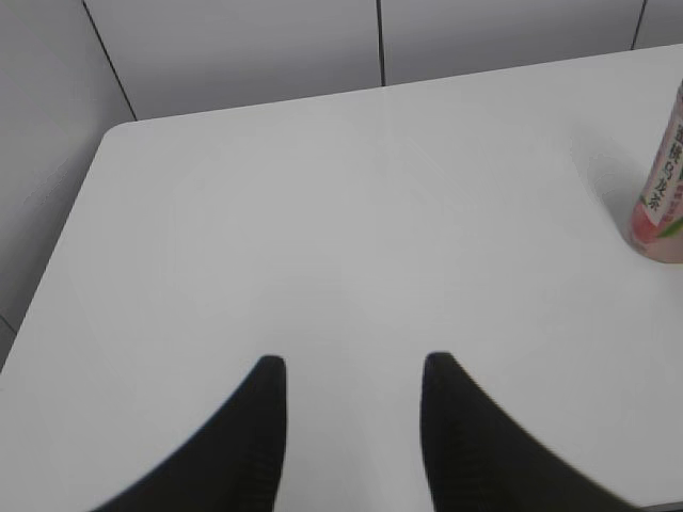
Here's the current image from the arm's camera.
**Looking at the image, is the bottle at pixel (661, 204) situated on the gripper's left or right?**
Right.

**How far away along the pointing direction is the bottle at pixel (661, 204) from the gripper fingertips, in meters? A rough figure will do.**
0.32 metres.

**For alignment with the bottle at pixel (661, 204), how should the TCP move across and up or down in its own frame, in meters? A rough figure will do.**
Right 0.26 metres, down 0.05 metres.

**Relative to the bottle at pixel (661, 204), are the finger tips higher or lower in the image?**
Lower.

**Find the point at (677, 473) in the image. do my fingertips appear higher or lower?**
Higher.

